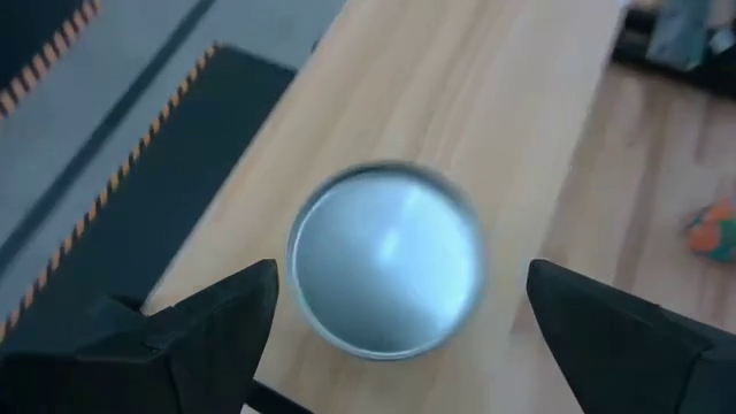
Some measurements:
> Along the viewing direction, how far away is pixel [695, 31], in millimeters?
The depth is 416 millimeters.
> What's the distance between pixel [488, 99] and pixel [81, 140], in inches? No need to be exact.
Straight line: 63 inches.
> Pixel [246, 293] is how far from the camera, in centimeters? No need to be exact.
Roughly 8 centimeters from the viewpoint.
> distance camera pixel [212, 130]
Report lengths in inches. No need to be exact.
Depth: 47 inches.
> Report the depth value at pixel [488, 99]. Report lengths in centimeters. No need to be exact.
25 centimeters from the camera.
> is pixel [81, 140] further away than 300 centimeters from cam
Nope
